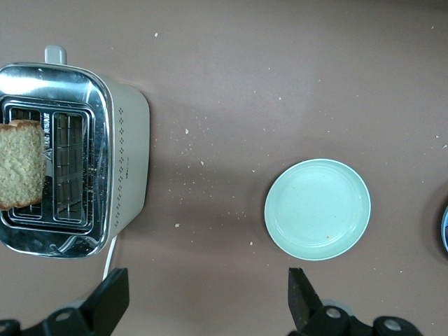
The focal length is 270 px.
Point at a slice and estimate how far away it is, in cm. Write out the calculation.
Position in the image: (22, 160)
Endpoints: (22, 120), (22, 206)
Span in the image = 206 − 120 = 86 px
True span ≈ 10.7 cm
Distance = focal length × true span / span in the image = 270 × 10.7 / 86 = 33.6 cm
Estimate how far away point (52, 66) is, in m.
0.32
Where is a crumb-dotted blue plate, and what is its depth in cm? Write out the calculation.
Position in the image: (318, 202)
Endpoints: (264, 209), (370, 209)
Span in the image = 370 − 264 = 106 px
True span ≈ 20.0 cm
Distance = focal length × true span / span in the image = 270 × 20.0 / 106 = 50.9 cm
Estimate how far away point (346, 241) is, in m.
0.53
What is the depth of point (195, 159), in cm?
51.6
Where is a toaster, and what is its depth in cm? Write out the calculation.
Position in the image: (92, 115)
Endpoints: (74, 66), (74, 257)
Span in the image = 257 − 66 = 191 px
True span ≈ 24.3 cm
Distance = focal length × true span / span in the image = 270 × 24.3 / 191 = 34.4 cm
